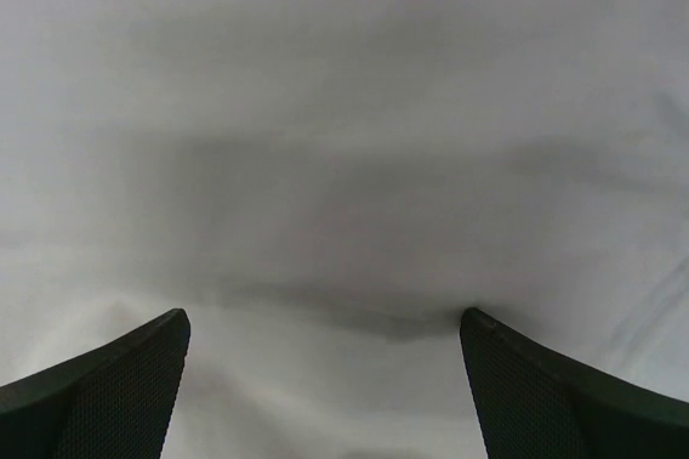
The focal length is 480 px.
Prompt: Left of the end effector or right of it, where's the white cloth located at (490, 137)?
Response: Right!

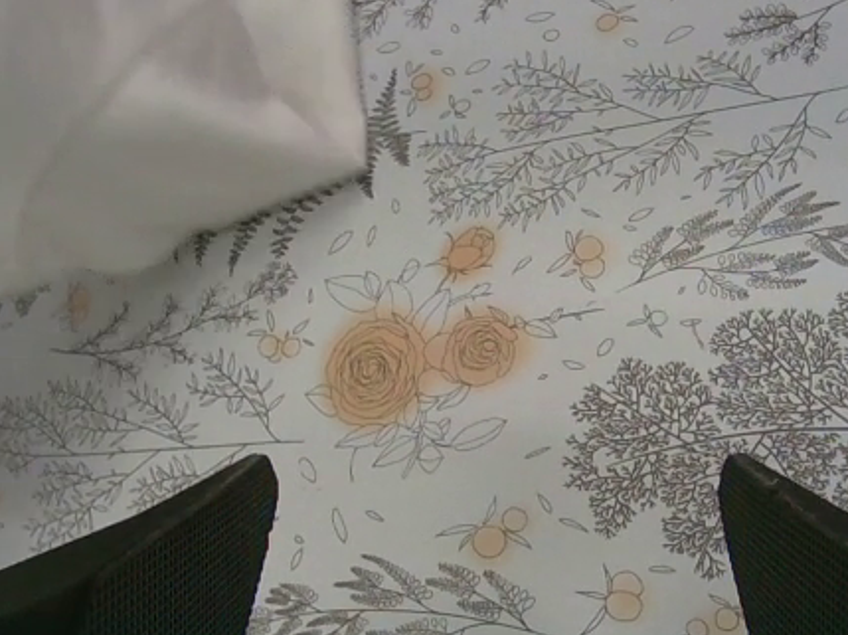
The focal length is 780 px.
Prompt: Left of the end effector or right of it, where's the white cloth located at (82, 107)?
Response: Left!

